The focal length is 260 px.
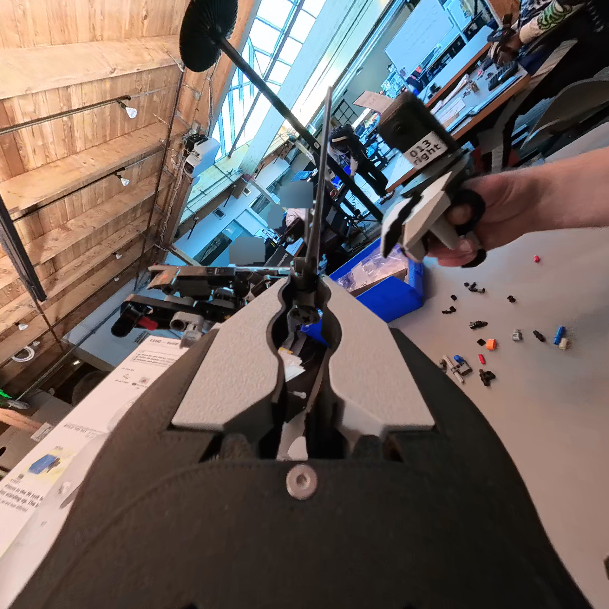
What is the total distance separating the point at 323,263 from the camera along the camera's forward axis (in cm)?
287.5

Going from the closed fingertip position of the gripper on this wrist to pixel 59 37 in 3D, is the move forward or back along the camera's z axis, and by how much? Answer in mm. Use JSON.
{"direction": "forward", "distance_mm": 2088}

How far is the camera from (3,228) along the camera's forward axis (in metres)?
2.52

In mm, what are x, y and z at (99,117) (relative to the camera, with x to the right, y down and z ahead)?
(-2524, -2298, 3145)

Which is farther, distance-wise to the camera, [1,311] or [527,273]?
[1,311]

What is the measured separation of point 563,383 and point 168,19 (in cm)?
478.9

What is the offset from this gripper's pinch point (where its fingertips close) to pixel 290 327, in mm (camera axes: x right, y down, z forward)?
(-35, 70, 461)

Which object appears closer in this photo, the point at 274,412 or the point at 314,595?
the point at 314,595

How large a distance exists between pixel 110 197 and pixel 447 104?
16.896 feet

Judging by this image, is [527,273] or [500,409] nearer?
[500,409]

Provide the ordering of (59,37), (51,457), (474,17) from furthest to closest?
(474,17), (59,37), (51,457)

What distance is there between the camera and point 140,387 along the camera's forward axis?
1.492 ft

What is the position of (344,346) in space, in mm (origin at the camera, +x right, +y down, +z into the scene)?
(13, 14, 86)

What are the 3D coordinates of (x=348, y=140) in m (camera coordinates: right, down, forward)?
(0.420, -1.582, 2.458)

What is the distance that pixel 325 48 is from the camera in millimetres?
4833

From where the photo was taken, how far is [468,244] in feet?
0.89

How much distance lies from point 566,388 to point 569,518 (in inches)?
4.51

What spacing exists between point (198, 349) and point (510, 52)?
214.1 cm

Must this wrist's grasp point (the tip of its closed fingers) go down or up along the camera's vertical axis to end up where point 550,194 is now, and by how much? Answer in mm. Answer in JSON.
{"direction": "up", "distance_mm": 96}

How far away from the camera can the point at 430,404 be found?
0.07 metres

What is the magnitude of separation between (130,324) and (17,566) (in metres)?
0.36

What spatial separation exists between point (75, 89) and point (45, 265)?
287.6 centimetres

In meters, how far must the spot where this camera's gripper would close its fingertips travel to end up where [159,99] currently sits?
5.18

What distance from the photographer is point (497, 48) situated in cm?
134.6

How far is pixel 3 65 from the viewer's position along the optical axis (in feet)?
6.41

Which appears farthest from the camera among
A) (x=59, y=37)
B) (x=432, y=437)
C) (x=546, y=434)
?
(x=59, y=37)

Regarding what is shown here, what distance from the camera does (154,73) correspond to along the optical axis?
10.984ft
